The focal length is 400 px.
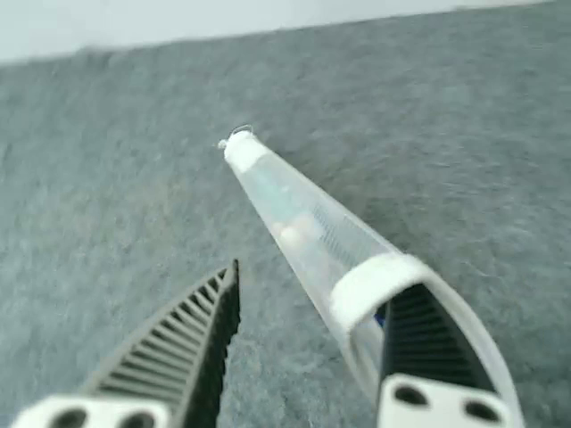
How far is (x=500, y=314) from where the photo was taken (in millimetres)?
284

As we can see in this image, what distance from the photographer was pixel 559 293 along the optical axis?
28.4 centimetres

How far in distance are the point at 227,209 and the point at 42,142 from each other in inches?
7.91

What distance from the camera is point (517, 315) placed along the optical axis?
0.282 m

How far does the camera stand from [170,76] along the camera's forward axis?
40.2cm

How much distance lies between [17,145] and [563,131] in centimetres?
49.1

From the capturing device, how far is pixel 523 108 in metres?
0.344

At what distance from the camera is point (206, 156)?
14.19 inches

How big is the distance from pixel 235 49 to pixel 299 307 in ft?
0.867

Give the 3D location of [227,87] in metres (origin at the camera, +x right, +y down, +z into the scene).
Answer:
(-0.056, -0.125, 0.388)

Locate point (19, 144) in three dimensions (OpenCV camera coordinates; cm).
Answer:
(-25.7, -7.0, 39.0)

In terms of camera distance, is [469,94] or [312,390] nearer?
[312,390]

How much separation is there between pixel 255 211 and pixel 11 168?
242mm

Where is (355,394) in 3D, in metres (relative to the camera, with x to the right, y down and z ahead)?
(0.048, 0.121, 0.276)

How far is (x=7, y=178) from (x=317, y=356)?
324 mm

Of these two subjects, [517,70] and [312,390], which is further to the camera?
[517,70]

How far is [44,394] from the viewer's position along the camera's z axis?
0.983 feet

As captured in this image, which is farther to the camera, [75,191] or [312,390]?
[75,191]

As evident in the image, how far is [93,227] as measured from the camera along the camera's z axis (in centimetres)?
34.7

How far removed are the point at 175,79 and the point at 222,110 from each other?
0.065 m

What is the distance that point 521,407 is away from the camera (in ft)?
0.857
